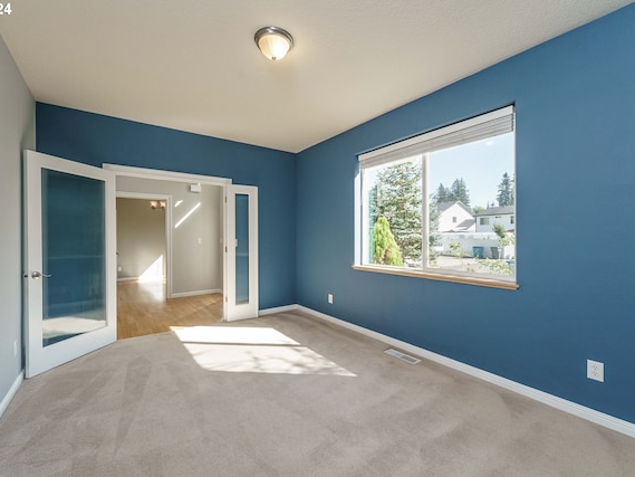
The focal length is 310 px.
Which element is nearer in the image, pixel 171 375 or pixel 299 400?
pixel 299 400

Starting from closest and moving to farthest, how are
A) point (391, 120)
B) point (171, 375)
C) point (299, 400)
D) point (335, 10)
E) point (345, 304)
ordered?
1. point (335, 10)
2. point (299, 400)
3. point (171, 375)
4. point (391, 120)
5. point (345, 304)

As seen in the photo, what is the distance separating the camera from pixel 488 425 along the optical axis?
1970 millimetres

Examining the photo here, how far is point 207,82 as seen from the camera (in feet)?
9.19

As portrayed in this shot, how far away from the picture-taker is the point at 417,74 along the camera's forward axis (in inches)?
105

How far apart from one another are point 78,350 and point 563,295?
14.0 feet

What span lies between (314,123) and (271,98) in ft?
2.61

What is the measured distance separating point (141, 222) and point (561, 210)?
9.41 meters

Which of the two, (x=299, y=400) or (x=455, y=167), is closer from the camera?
(x=299, y=400)

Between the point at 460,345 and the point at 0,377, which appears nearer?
the point at 0,377

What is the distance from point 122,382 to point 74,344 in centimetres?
93

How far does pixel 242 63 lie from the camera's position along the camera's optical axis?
249 centimetres

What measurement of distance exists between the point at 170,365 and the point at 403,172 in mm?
3112

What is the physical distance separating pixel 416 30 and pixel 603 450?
2811 mm

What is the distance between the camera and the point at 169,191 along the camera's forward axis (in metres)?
6.18

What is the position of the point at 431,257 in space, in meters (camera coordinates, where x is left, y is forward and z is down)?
(-1.15, 3.10, 0.19)

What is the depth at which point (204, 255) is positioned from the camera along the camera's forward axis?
6.64m

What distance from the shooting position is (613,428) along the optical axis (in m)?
1.93

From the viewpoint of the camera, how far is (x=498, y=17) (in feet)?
6.49

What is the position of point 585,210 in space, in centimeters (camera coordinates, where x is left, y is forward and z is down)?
(-180, 206, -19)

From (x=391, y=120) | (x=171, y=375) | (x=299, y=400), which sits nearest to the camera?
(x=299, y=400)

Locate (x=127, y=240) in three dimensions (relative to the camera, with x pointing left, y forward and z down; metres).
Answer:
(5.26, 8.52, 0.06)

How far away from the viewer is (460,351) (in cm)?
277
